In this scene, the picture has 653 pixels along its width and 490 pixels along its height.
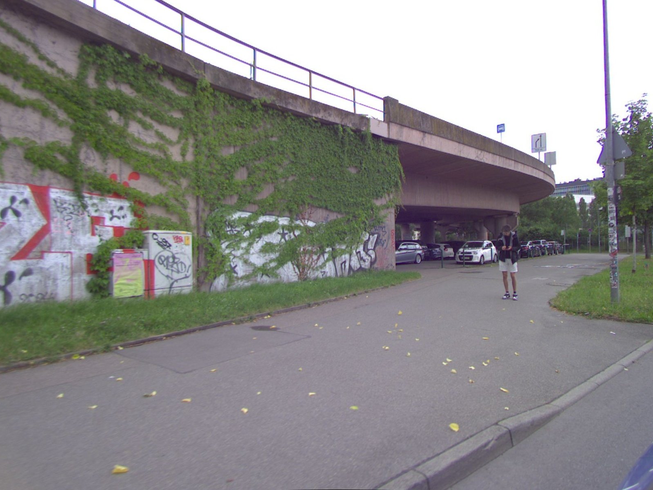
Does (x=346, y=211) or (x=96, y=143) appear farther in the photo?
(x=346, y=211)

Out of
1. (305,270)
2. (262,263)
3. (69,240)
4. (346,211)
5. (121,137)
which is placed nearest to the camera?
(69,240)

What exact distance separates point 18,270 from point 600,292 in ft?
39.8

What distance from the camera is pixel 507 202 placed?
132ft

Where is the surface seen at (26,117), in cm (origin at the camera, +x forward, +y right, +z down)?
(721, -520, -213)

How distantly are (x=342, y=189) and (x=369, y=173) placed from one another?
174cm

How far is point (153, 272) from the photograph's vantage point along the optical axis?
29.3 feet

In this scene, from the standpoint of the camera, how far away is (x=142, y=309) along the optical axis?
7.14 meters

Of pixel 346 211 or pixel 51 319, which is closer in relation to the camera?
pixel 51 319

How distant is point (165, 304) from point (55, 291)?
1.92m

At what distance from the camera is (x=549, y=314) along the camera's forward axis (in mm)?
7984

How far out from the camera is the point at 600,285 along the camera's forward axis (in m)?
11.2

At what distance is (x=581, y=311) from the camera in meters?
8.17

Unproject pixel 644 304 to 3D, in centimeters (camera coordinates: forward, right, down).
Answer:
(809, 653, 118)

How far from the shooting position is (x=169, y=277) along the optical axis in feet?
30.5

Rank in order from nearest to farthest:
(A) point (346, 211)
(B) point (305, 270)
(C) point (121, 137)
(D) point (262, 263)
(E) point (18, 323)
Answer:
(E) point (18, 323) → (C) point (121, 137) → (D) point (262, 263) → (B) point (305, 270) → (A) point (346, 211)

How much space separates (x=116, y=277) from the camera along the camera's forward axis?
8235mm

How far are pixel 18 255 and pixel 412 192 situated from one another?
21.4m

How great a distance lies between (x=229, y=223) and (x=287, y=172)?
278 cm

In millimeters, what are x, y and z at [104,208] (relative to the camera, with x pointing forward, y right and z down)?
(8420, -4514, -716)

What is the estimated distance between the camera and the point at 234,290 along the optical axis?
9.77 meters

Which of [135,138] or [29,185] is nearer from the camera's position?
[29,185]

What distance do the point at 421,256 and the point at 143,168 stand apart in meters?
19.9
